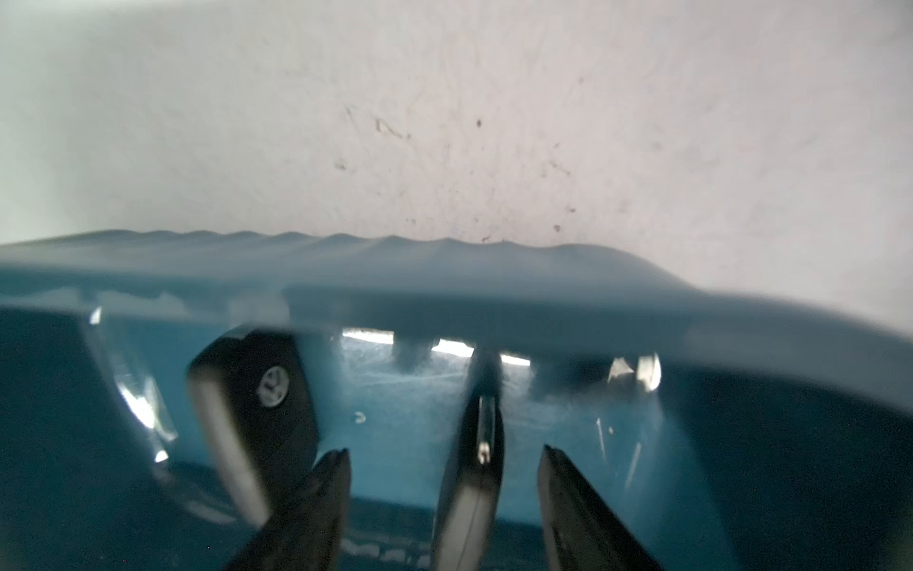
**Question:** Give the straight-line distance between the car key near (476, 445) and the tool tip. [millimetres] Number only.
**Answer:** 12

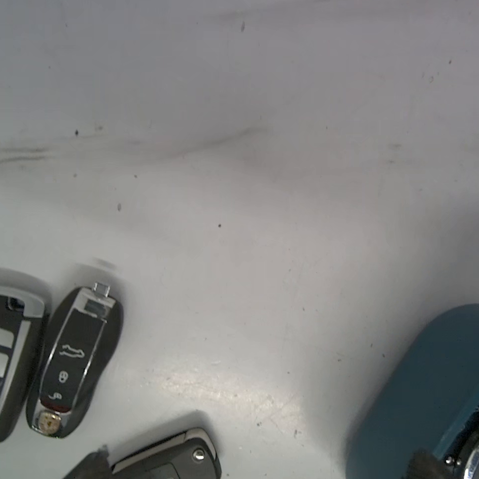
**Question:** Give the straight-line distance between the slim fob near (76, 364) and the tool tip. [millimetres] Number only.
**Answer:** 104

